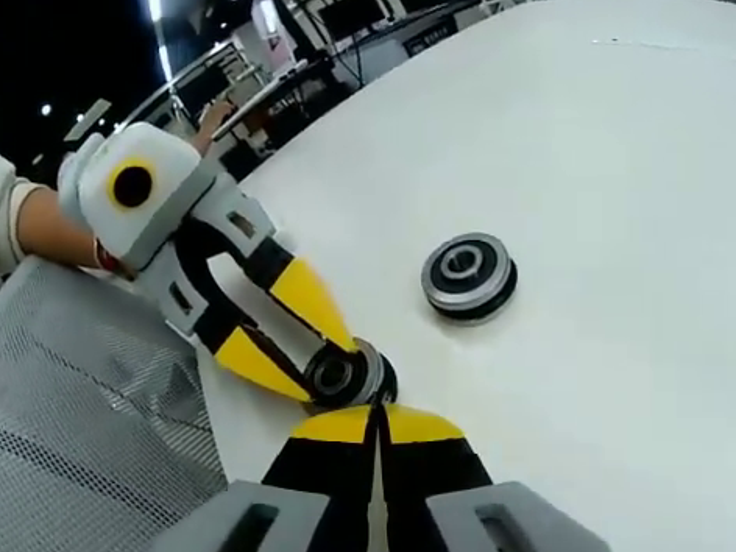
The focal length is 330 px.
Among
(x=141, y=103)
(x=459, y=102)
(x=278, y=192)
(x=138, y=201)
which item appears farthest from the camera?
(x=141, y=103)

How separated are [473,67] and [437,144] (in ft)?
0.758

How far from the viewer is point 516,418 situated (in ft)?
0.341

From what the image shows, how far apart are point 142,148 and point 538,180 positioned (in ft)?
0.736

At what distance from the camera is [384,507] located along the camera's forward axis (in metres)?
0.104

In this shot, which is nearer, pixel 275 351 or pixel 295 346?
pixel 275 351

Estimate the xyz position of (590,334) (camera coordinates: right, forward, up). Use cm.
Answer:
(8.7, 10.7, -2.5)

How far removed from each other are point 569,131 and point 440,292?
167 millimetres

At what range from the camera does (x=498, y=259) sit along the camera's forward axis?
0.134 m

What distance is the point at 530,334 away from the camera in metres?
0.122

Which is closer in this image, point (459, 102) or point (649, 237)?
point (649, 237)

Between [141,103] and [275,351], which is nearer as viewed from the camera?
[275,351]

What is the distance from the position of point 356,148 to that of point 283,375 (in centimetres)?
30.3

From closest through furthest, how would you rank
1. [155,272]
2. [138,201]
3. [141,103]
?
[138,201] < [155,272] < [141,103]

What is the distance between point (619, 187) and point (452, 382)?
138 millimetres

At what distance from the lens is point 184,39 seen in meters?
3.247

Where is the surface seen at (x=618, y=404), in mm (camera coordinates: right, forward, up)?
(86, 84, -47)

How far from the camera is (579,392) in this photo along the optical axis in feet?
0.315

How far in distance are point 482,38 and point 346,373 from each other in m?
0.681

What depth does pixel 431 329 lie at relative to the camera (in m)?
0.152

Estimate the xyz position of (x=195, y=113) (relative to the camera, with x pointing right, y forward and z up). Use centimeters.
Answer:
(-187.1, 289.5, 172.6)

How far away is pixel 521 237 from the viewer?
157 mm

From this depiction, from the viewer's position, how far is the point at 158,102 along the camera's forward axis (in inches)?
157.32
